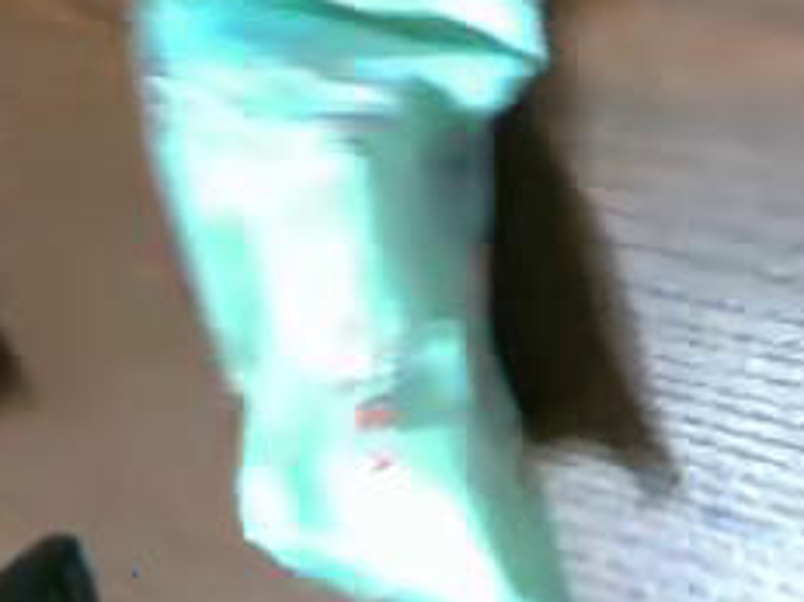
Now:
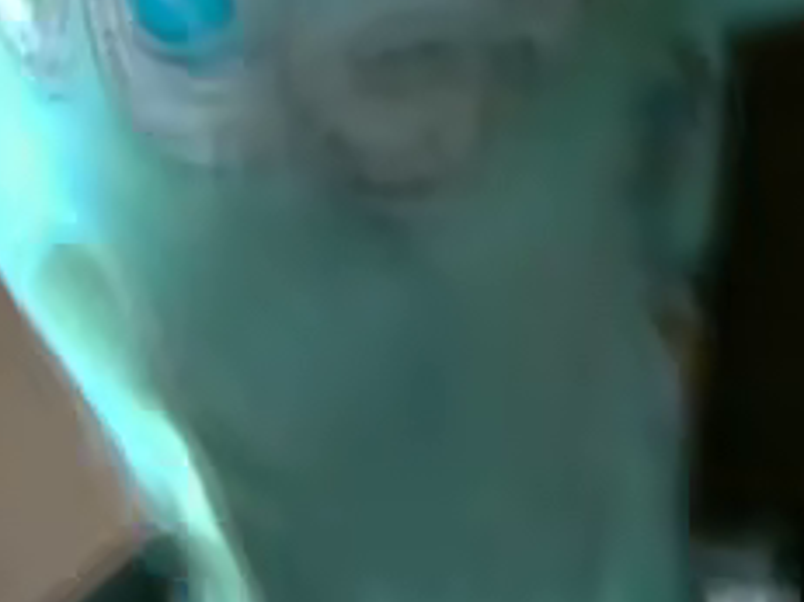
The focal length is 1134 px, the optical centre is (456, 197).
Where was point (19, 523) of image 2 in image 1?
[178, 471]
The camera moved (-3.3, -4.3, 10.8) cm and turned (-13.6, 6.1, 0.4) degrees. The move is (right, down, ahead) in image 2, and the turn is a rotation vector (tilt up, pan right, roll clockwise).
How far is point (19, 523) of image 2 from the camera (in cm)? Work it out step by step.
In image 1: (178, 471)
Lens distortion: small
Without the rotation = (178, 471) rotated by (13.6, -6.1, -0.4) degrees = (57, 203)
Shift in y = 203 - 523 = -320 px
Pixels from centre = 203 - 197 = 6 px
Depth = (focal length * move down - pixels from centre * move ahead) / shift = (1134 * (-4.3) - 6 * 10.8) / (-320) = (-4876.2 - 64.8) / (-320) = -4941 / (-320) = 15.4 cm
